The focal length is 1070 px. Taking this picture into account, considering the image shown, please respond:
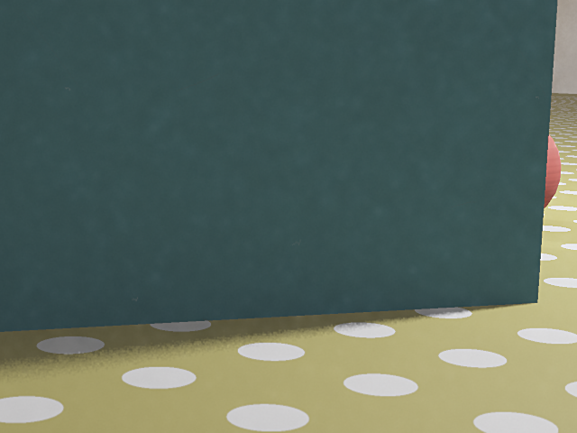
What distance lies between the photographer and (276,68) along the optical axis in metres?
0.330

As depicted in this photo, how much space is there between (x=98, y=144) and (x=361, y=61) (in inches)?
3.46

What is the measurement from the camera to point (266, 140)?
332 millimetres

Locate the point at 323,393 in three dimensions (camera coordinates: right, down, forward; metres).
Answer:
(0.009, 0.044, 0.264)

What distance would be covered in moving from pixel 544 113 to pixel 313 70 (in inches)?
3.38

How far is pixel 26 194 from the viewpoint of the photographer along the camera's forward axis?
309 mm

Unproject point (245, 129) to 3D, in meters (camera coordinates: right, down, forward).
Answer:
(-0.013, -0.027, 0.329)

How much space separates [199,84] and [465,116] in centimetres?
9.2

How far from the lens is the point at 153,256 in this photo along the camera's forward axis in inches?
12.79

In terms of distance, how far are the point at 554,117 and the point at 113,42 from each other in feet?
5.466

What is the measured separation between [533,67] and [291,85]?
8.7cm

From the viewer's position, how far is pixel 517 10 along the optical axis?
0.356 meters

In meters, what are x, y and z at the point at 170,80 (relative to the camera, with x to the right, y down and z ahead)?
(-0.035, -0.041, 0.319)

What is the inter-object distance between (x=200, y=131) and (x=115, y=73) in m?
0.031

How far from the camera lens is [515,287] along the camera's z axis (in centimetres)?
37.2

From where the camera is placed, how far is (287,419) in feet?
0.801

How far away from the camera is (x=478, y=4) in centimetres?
35.1

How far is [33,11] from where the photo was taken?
0.302 m
